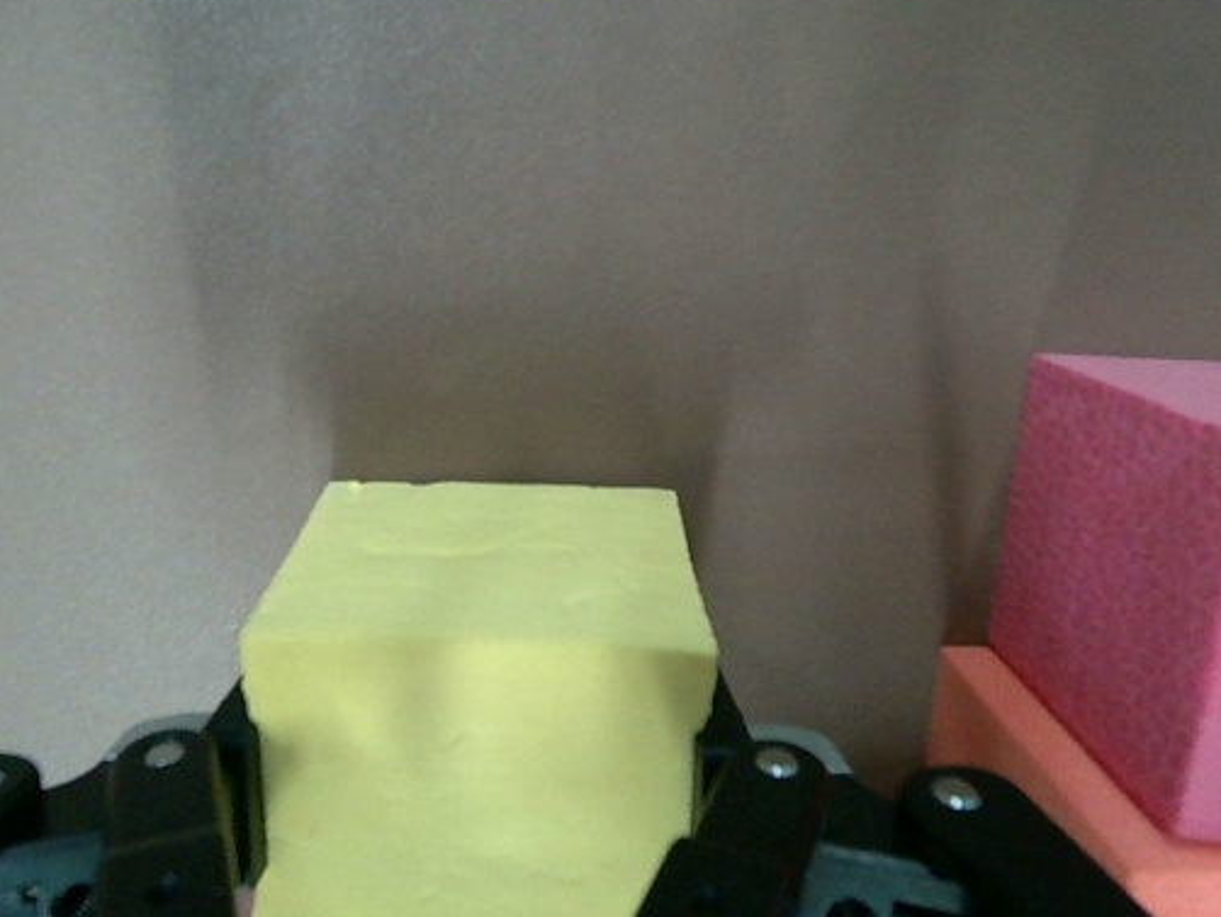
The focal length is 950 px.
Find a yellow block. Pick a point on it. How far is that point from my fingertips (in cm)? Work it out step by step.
Where the fingertips would meet: at (490, 700), depth ≈ 16.4 cm
Yellow block: at (480, 660), depth ≈ 12.2 cm
Ahead = object depth - fingertip depth = 12.2 - 16.4 = -4.2 cm
Right of the fingertips ≈ 0.1 cm
Down from the fingertips ≈ -2.1 cm
Total distance = √(ahead² + right² + down²) = √((-4.2)² + 0.1² + (-2.1)²) = 4.7 cm
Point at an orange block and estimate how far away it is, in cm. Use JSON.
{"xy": [993, 723], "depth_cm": 16.9}
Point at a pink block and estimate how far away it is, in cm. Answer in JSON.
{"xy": [1156, 611], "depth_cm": 14.1}
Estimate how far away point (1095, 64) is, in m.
0.171
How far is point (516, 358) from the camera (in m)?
0.174
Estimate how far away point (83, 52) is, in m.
0.159
